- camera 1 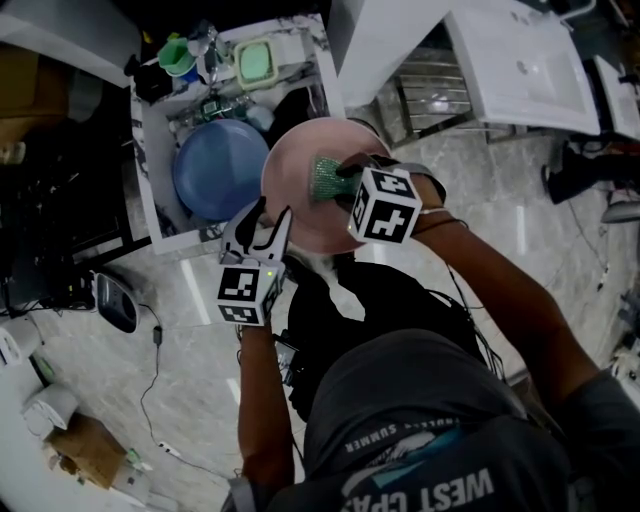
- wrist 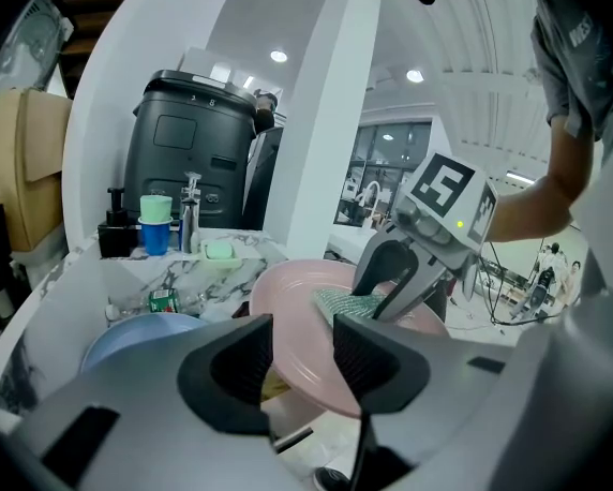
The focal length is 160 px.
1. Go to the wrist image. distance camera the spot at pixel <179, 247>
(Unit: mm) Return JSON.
{"estimate_mm": 315}
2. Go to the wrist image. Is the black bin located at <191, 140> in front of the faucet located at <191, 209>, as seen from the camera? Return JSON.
{"estimate": false}
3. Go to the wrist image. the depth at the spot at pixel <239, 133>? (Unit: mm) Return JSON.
{"estimate_mm": 602}
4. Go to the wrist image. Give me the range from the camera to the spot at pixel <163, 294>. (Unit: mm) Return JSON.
{"estimate_mm": 256}
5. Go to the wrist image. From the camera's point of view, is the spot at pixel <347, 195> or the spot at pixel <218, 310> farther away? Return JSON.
{"estimate": "spot at pixel <347, 195>"}
